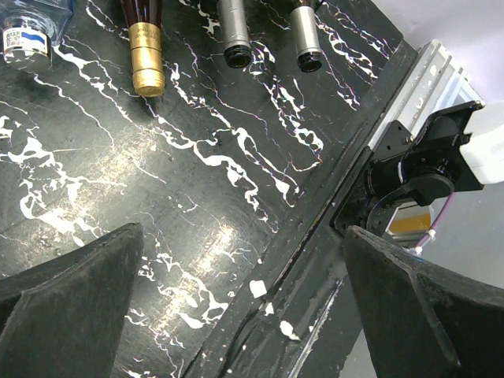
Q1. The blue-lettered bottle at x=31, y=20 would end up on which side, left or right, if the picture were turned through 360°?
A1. left

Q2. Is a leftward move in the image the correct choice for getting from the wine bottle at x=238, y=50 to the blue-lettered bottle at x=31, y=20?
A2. yes

